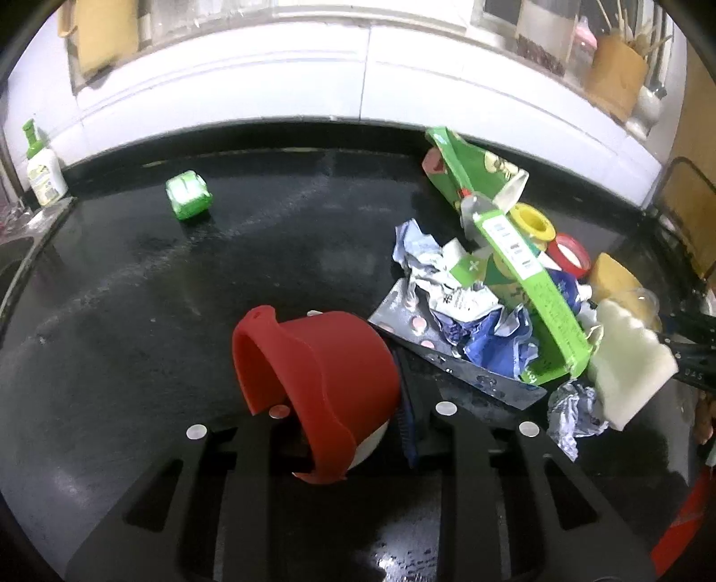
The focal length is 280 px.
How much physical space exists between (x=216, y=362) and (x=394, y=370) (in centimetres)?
10.1

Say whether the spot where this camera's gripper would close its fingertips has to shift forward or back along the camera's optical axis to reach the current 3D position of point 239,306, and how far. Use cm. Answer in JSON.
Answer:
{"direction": "forward", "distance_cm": 2.9}

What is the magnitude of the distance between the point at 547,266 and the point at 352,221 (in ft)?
0.572

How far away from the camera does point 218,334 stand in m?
0.146

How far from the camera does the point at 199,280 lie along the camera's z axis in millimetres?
168

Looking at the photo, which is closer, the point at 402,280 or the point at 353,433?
the point at 353,433

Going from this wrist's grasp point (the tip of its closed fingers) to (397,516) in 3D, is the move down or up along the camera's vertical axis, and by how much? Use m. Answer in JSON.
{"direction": "down", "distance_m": 0.072}

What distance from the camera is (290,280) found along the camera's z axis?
176 millimetres

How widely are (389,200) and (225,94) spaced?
0.242m

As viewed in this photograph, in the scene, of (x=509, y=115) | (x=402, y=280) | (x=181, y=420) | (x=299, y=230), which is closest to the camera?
(x=181, y=420)

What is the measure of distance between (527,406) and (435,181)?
227 mm

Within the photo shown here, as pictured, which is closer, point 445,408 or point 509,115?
point 445,408

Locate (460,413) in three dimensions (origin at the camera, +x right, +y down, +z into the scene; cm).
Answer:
(3.2, 3.8, 7.6)

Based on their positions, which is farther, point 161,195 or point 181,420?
point 161,195

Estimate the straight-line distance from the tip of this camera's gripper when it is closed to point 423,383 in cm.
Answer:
4.2

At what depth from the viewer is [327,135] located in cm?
28.8

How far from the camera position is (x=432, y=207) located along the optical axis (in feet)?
0.803

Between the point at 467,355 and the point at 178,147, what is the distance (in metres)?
0.395

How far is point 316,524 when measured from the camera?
3.60 inches

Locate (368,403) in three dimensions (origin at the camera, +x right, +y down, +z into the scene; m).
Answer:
(0.003, 0.037, 0.086)

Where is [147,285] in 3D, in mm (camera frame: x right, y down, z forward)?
(-157, -4, 160)

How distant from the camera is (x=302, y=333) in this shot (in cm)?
8.9

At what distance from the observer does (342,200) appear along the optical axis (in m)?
0.235

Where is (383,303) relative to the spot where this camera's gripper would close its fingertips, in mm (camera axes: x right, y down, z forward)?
(16, -27, 40)

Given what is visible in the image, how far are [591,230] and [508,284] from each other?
1.011ft

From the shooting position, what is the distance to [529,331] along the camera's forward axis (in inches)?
4.66

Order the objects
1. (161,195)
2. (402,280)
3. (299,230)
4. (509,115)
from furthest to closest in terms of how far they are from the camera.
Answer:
(509,115)
(161,195)
(299,230)
(402,280)
